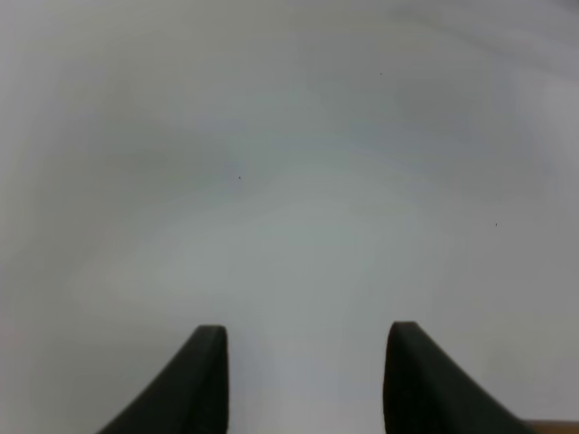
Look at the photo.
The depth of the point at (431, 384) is 94 millimeters.
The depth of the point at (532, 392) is 332 millimeters.
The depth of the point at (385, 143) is 415 millimeters.
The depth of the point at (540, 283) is 368 millimeters.
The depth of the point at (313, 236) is 372 millimeters.
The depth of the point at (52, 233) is 361 millimeters.
